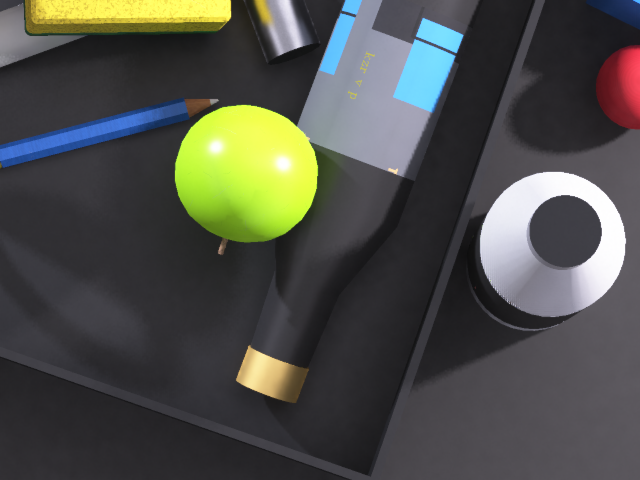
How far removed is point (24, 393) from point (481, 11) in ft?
0.932

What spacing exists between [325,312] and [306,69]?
0.123 meters

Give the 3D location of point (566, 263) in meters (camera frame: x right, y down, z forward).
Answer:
(0.101, 0.010, 1.044)

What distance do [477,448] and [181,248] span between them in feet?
0.555

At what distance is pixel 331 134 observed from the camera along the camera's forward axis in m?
1.151

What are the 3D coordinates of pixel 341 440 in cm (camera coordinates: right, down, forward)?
(1.0, 9.5, 119.8)

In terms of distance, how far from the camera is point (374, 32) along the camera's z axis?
1.148 metres

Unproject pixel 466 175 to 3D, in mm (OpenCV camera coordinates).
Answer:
(70, -31, 1211)

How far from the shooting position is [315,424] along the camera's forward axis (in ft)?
3.933

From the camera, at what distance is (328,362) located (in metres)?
1.202

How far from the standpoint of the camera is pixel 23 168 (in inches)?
47.63

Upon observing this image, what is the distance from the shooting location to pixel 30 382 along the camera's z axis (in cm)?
120.3

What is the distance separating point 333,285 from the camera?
1.168 metres

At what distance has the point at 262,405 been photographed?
47.23 inches

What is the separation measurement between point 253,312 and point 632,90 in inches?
8.12

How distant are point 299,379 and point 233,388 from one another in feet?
0.134

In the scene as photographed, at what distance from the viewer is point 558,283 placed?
1.072m

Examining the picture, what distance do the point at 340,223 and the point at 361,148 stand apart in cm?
3.5
